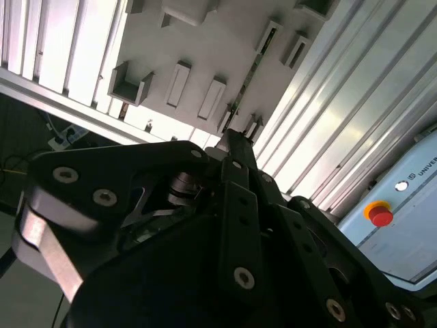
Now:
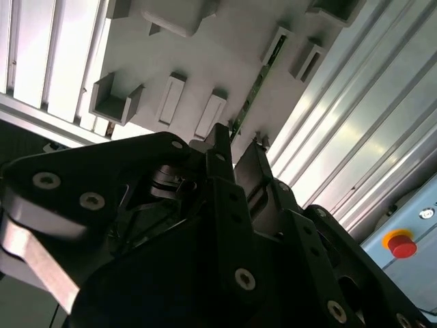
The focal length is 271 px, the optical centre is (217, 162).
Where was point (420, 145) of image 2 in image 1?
[396, 125]
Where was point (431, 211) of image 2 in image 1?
[405, 184]
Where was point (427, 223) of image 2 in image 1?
[402, 195]
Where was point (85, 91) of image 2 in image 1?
[101, 78]
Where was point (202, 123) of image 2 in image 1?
[204, 106]
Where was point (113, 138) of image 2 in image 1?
[125, 121]
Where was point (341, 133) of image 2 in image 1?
[326, 115]
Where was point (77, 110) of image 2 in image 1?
[94, 95]
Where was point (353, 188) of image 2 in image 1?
[338, 167]
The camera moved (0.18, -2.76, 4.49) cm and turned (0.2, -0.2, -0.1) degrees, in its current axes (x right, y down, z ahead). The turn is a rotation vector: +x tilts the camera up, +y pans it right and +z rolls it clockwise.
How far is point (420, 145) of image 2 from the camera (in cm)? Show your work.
Match in image 1: (396, 125)
Lens distortion: small
With the camera's turn undone = (396, 125) rotated by (-0.2, 0.2, 0.1) degrees = (397, 126)
Parallax in x = 397 - 420 = -23 px
Pixels from centre = 397 - 217 = 180 px
Depth = (focal length * move right - pixels from centre * move ahead) / parallax = (271 * 0.18 - 180 * 4.49) / (-23) = (48.78 - 808.2) / (-23) = -759.42 / (-23) = 33.0 cm
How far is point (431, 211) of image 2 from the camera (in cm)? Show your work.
Match in image 1: (405, 184)
Lens distortion: small
With the camera's turn undone = (405, 184) rotated by (-0.2, 0.2, 0.1) degrees = (406, 185)
Parallax in y = 185 - 211 = -26 px
Pixels from centre = 185 - 162 = 23 px
Depth = (focal length * move down - pixels from centre * move ahead) / parallax = (271 * (-2.76) - 23 * 4.49) / (-26) = (-747.96 - 103.27) / (-26) = -851.23 / (-26) = 32.7 cm
